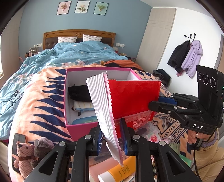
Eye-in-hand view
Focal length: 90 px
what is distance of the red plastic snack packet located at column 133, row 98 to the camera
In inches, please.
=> around 4.9 inches
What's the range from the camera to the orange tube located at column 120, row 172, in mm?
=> around 142 millimetres
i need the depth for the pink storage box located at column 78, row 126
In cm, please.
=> around 15.0 centimetres
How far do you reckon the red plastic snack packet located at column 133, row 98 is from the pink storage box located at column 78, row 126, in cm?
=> around 11.1 centimetres
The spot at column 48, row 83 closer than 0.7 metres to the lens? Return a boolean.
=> true
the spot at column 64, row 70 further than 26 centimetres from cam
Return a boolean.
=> true
